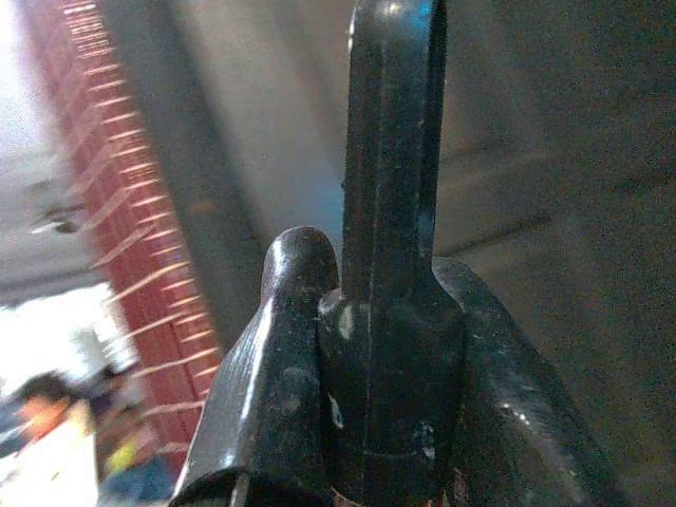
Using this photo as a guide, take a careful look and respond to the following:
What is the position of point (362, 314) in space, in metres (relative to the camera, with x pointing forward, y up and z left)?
(0.061, -0.009, -0.003)

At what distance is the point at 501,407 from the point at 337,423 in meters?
0.02

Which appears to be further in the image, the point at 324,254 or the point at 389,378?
the point at 324,254

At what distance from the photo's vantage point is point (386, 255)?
0.197 feet

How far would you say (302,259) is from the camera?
86mm

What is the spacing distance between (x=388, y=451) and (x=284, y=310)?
0.03 meters

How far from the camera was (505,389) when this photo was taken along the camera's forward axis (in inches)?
2.24

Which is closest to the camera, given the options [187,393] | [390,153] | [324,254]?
[390,153]

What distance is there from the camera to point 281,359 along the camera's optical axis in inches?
2.33

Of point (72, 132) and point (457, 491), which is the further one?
point (72, 132)

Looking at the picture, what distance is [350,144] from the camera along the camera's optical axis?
0.199ft

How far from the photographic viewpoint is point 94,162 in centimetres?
60.3

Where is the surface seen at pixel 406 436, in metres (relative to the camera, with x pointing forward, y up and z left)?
(0.062, -0.027, -0.010)

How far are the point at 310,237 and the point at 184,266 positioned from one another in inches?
18.86

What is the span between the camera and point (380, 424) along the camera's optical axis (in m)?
0.06

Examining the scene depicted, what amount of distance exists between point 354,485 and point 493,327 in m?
0.03

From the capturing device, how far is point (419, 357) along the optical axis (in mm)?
60

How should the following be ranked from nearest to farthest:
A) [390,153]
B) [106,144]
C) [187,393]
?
[390,153] < [187,393] < [106,144]

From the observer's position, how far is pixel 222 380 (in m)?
0.06

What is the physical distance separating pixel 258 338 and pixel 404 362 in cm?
2.1

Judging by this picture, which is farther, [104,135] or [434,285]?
[104,135]

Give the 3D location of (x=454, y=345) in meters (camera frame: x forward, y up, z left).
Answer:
(0.061, -0.013, -0.017)
